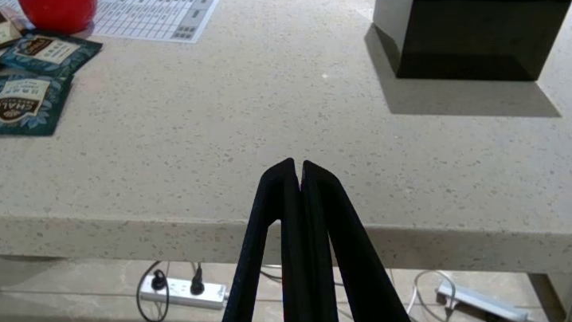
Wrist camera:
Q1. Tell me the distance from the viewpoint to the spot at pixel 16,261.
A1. It's about 1.433 m away.

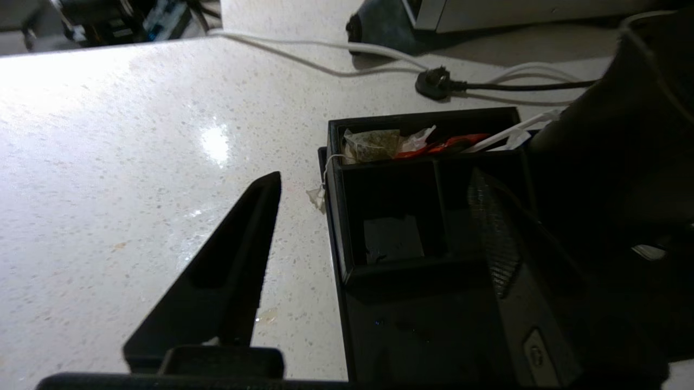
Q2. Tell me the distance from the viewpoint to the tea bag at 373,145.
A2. It's about 0.263 m away.

